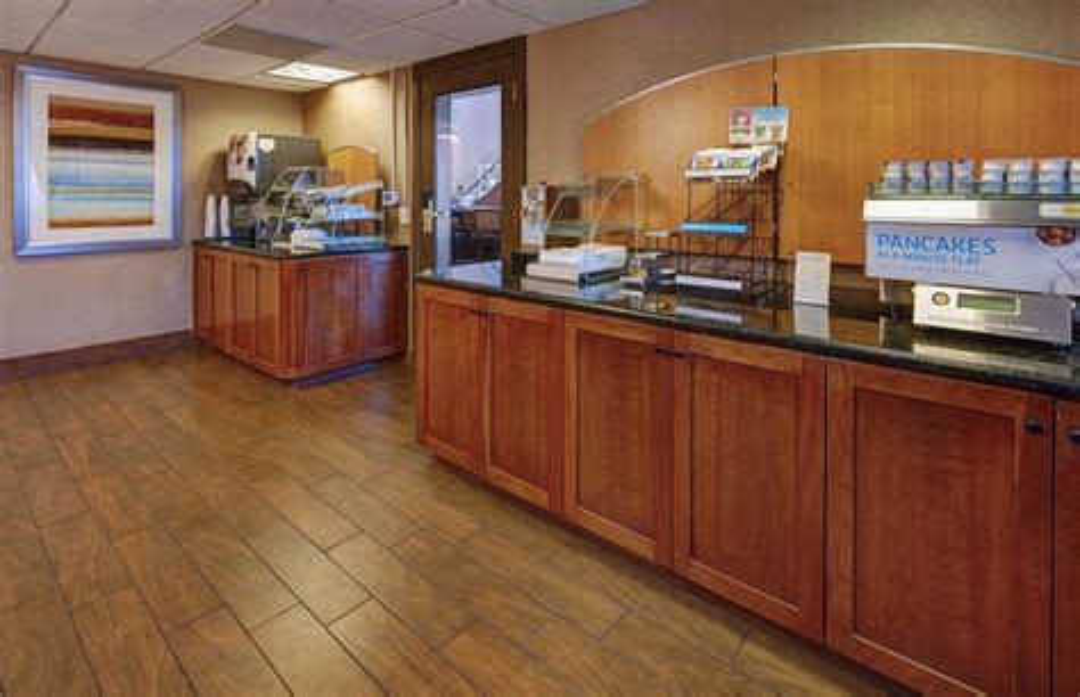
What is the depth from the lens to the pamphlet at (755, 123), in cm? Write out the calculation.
Opposite edges: (728, 125), (789, 125)
Real size across the view ≈ 23.3 cm
Apparent size = 789 − 728 = 61 px
Focal length ≈ 650 px
Depth = focal length × real size ÷ apparent size = 650 × 23.3 ÷ 61 = 248.3 cm
